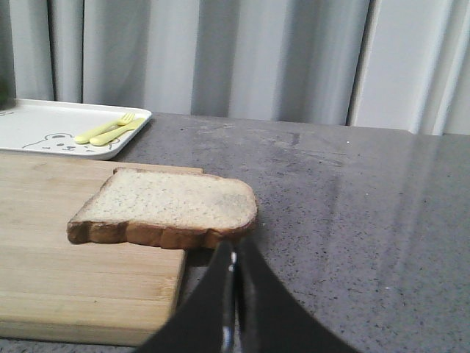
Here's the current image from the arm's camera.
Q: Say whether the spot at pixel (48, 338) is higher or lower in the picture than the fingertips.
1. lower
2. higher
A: 1
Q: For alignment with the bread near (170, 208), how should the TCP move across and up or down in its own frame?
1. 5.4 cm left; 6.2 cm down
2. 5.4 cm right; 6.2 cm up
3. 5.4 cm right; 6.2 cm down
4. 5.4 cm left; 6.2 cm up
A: 1
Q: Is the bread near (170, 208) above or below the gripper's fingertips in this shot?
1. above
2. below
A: 1
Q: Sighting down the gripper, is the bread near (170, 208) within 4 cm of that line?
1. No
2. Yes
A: 1
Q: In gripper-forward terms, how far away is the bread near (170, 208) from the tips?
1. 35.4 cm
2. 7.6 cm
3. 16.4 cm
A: 3
